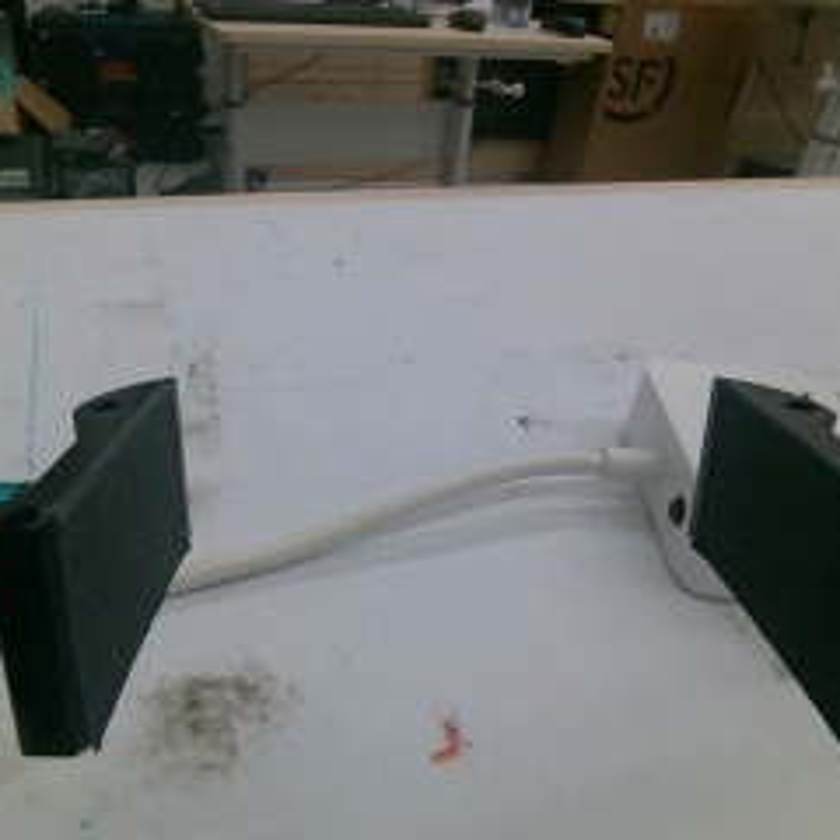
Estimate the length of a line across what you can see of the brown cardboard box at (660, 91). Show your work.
Physical span ≈ 61.0 cm
Opposite edges: (561, 91), (736, 91)
Span in pixels = 736 - 561 = 175 px
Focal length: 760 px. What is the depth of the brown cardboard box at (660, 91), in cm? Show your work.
Distance = focal length * physical span / span in pixels = 760 * 61.0 / 175 = 264.9 cm
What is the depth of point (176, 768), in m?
0.162
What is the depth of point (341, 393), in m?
0.289
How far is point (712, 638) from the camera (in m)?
0.203
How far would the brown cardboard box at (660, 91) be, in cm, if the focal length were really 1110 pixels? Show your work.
Distance = focal length * physical span / span in pixels = 1110 * 61.0 / 175 = 386.9 cm
